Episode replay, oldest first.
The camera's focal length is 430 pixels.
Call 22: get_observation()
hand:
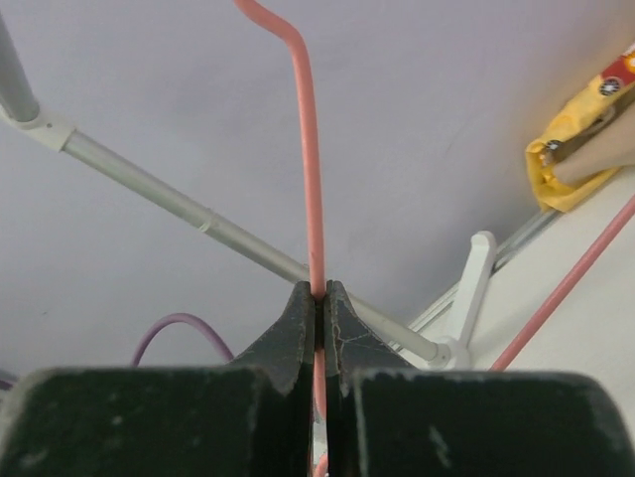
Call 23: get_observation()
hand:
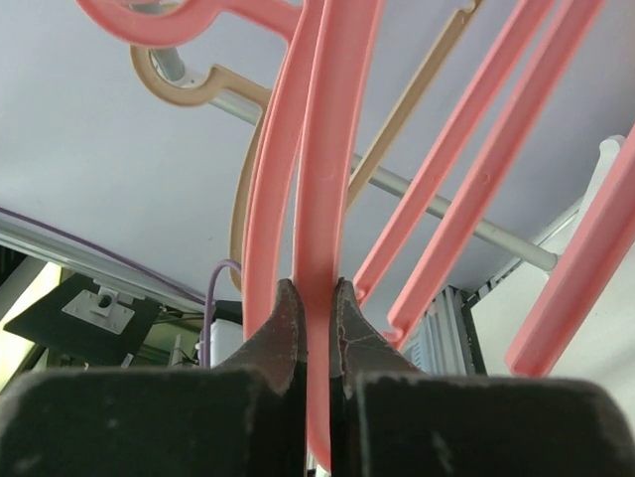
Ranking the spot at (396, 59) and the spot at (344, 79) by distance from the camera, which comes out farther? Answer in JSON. {"estimate": "spot at (396, 59)"}
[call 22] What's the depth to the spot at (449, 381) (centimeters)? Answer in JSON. {"estimate_cm": 3.4}
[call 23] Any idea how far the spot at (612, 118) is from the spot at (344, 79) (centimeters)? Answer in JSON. {"estimate_cm": 61.5}
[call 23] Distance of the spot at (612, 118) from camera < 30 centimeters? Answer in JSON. {"estimate": false}
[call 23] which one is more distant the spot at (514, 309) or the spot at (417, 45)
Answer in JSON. {"estimate": "spot at (514, 309)"}
